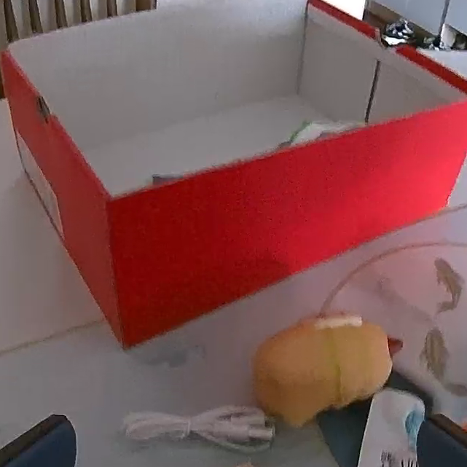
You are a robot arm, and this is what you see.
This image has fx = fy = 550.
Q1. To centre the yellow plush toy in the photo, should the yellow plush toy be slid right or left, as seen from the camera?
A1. left

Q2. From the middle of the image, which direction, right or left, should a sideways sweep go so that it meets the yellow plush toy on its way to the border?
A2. right

